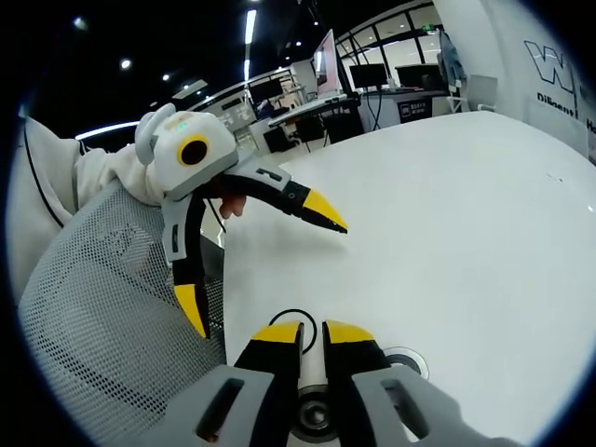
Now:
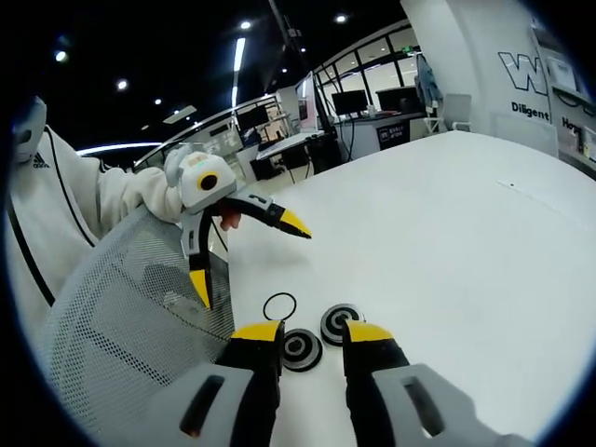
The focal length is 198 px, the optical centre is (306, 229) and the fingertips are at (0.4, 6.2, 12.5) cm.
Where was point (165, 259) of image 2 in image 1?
[146, 253]
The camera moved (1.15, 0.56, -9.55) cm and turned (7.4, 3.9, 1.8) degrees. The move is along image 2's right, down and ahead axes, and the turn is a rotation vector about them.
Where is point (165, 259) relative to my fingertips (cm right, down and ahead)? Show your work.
In image 1: (146, 253)
Lens distortion: too large to triangulate
Depth: about 23.7 cm
Right of the camera: about -21.0 cm
Down from the camera: about 4.5 cm
Offset = (right, down, depth) - fingertips = (-21.0, 4.5, 23.7) - (0.4, 6.2, 12.5) = (-21.4, -1.7, 11.2) cm
Between the fingers? no
